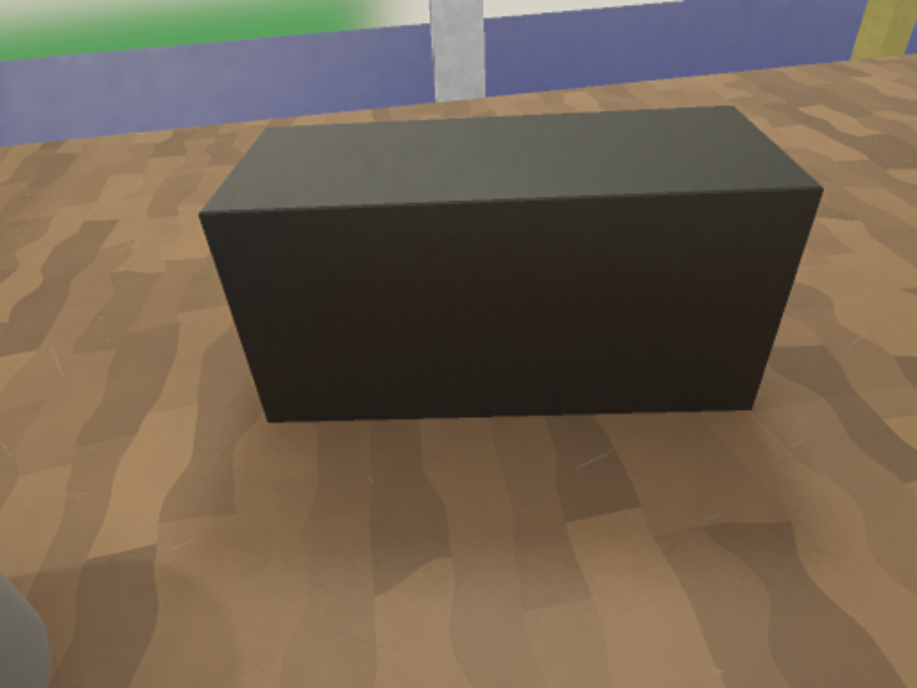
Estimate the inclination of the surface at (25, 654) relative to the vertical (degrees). 0
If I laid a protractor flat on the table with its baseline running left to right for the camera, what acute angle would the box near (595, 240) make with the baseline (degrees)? 1
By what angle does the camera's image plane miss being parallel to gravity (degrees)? 38
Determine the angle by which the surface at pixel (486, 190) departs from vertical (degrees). 89
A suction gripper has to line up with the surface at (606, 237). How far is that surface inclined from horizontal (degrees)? 90
